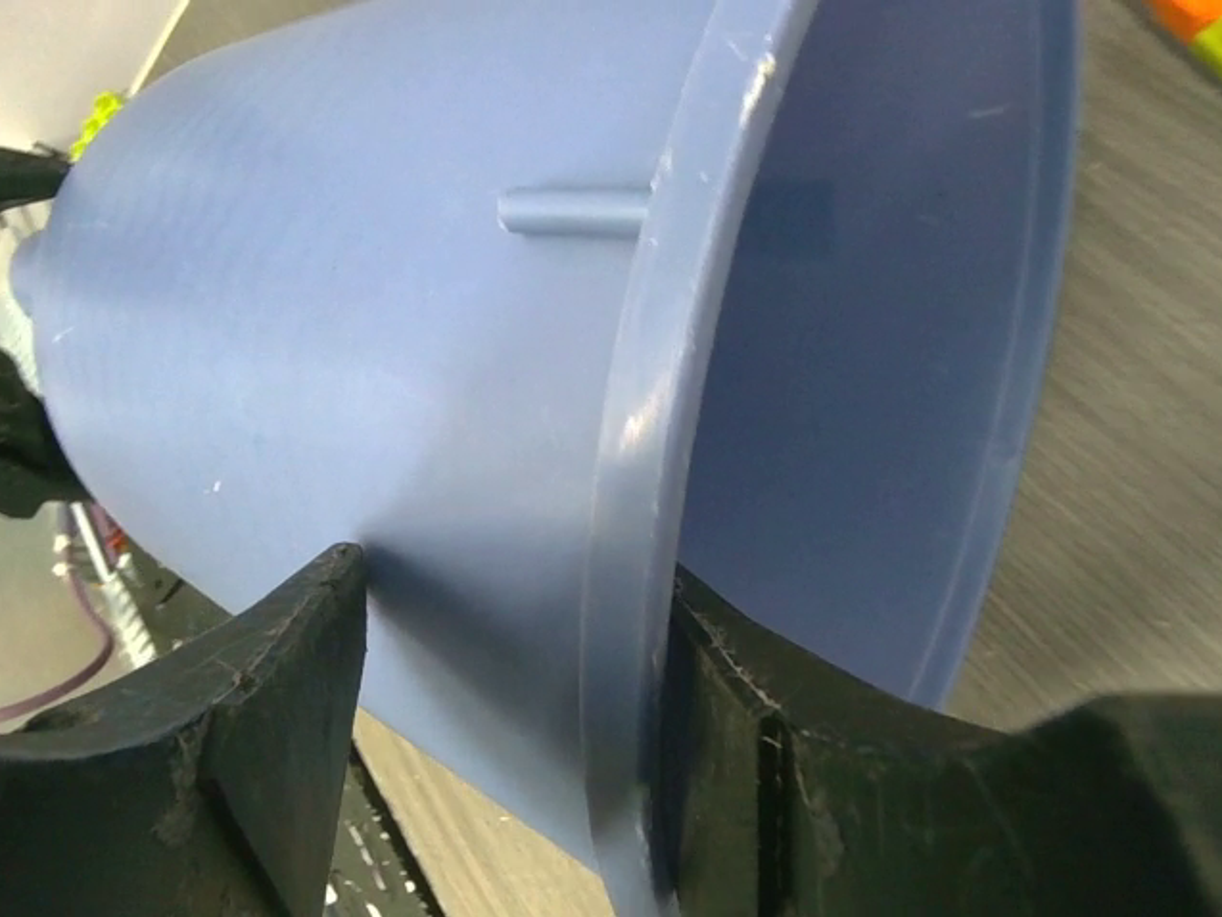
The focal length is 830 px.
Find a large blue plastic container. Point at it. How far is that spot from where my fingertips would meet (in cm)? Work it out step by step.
Where the fingertips would meet: at (500, 572), depth ≈ 14.9 cm
Large blue plastic container: at (394, 273), depth ≈ 12.6 cm
Ahead = object depth - fingertip depth = 12.6 - 14.9 = -2.3 cm
Right of the fingertips ≈ -1.6 cm
Down from the fingertips ≈ -4.8 cm
Straight-line distance = √(ahead² + right² + down²) = √((-2.3)² + (-1.6)² + (-4.8)²) = 5.6 cm
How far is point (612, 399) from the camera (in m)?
0.09
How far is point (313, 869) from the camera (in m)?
0.11
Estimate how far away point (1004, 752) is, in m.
0.04
